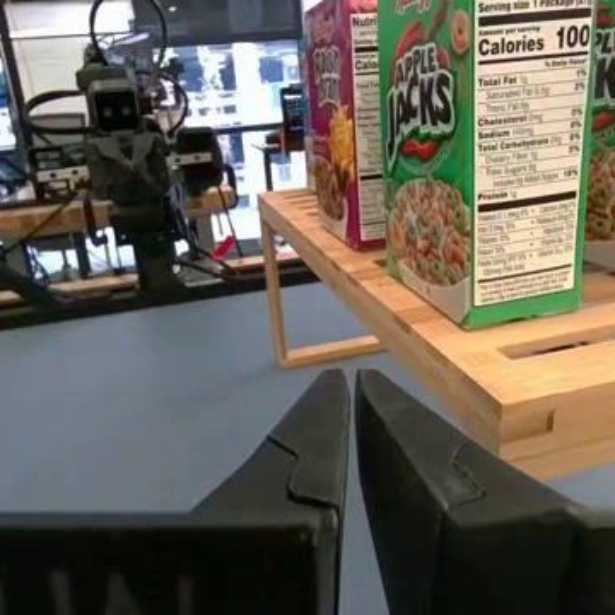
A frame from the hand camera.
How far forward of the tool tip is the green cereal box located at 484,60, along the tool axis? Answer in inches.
Around 2.7in
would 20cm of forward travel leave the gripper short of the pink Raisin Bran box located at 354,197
No
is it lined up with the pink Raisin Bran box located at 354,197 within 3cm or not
Yes
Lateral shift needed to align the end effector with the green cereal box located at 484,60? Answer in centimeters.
3.8cm to the right
